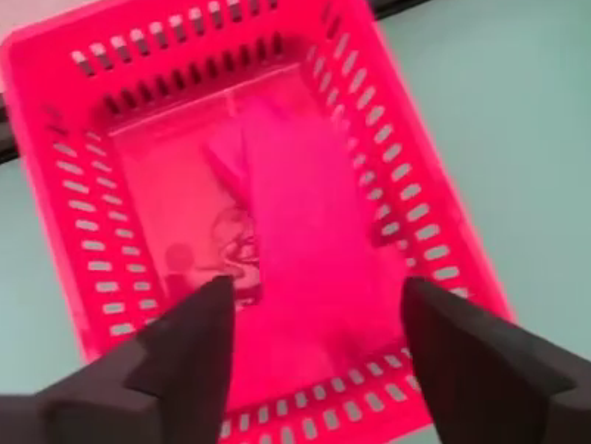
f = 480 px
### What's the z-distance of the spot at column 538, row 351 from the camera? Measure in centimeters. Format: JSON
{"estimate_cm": 7.1}

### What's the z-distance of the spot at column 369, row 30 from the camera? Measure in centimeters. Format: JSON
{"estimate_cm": 16.2}

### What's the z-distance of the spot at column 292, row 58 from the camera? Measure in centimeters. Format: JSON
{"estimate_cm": 21.9}

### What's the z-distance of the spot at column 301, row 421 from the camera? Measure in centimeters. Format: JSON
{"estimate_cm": 15.2}

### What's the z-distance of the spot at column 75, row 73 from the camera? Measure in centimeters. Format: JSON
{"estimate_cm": 18.6}

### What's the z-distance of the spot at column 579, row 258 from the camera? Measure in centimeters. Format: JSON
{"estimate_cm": 20.4}

